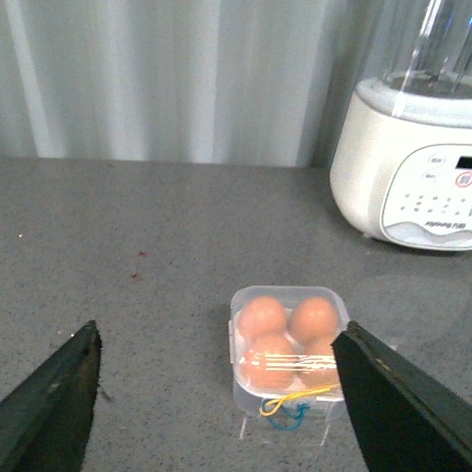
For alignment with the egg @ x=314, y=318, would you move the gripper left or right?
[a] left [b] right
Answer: b
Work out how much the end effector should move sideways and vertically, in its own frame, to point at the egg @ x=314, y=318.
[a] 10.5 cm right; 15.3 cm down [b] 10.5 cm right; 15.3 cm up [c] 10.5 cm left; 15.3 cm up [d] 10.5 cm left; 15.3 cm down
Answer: a
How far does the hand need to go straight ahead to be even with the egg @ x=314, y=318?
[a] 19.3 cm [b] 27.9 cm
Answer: a
